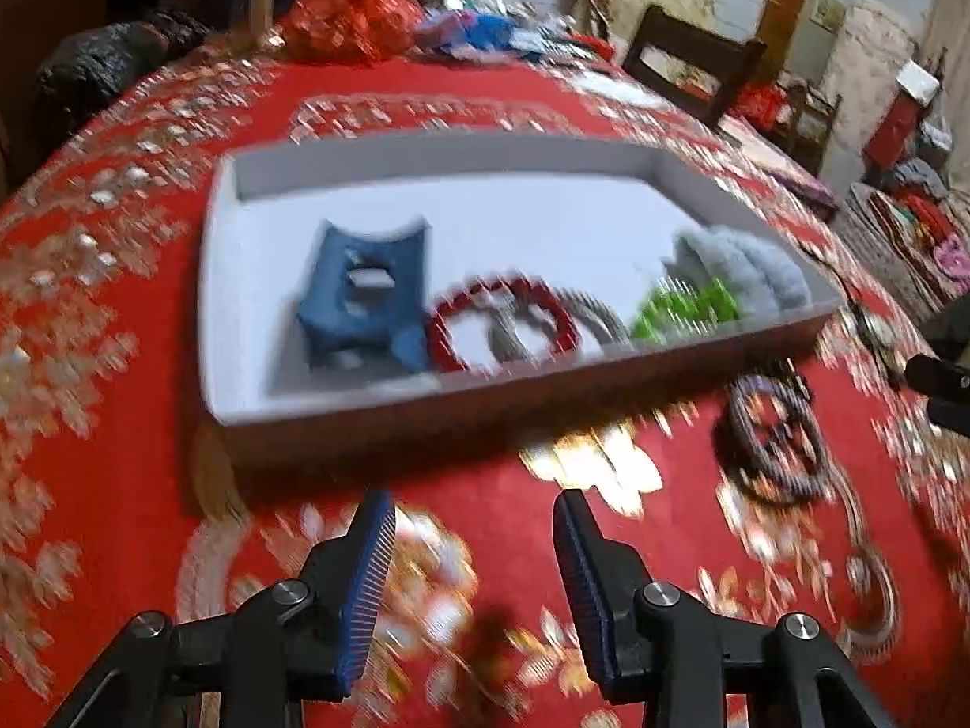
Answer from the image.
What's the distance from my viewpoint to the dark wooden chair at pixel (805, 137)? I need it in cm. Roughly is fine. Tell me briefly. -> Depth: 236cm.
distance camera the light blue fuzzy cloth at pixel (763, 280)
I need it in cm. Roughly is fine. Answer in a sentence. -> Its depth is about 22cm.
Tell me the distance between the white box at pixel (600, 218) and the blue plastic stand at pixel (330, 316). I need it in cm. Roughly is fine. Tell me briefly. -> Close to 21cm.
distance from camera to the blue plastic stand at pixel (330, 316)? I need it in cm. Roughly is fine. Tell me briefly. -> Approximately 17cm.
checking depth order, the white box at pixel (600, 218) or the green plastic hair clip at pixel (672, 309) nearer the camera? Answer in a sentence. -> That would be the green plastic hair clip.
